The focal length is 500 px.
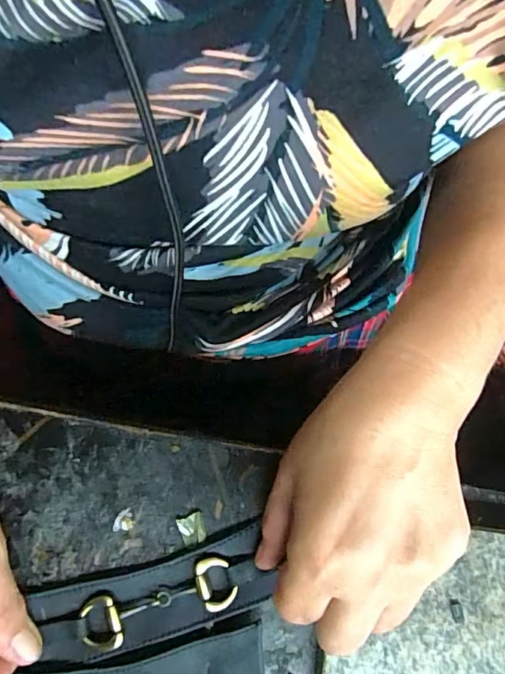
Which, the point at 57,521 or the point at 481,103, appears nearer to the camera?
the point at 481,103

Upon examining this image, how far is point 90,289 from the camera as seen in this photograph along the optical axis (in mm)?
315

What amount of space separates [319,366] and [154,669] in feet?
0.82

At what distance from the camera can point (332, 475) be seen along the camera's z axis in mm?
192

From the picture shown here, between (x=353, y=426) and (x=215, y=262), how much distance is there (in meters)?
0.14

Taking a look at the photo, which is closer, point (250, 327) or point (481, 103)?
point (481, 103)

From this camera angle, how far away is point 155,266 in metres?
0.29

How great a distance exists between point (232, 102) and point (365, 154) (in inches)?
2.26

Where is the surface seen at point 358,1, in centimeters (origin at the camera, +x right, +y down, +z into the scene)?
(3.6, -10.9, 17.6)

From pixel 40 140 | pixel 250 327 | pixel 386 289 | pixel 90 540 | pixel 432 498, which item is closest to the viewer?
pixel 432 498

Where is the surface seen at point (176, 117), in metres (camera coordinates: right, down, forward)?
(-0.029, -0.086, 0.214)

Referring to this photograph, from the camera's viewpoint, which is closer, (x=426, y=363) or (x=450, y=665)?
(x=426, y=363)

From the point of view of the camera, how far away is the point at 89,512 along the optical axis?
9.87 inches

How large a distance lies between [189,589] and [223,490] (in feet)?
0.17

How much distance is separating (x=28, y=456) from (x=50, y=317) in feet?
0.36

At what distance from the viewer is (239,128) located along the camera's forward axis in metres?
0.21

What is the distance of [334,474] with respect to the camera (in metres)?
0.19

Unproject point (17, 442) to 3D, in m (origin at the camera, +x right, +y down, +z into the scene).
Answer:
(-0.118, 0.055, 0.258)

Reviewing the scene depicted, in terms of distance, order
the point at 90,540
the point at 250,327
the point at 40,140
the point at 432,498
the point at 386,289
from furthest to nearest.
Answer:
the point at 386,289 > the point at 250,327 > the point at 90,540 > the point at 40,140 > the point at 432,498

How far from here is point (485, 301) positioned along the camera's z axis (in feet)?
0.70

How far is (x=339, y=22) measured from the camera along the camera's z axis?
0.18 metres

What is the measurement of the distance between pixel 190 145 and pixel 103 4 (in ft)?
0.21

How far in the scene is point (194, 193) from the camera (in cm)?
24.4
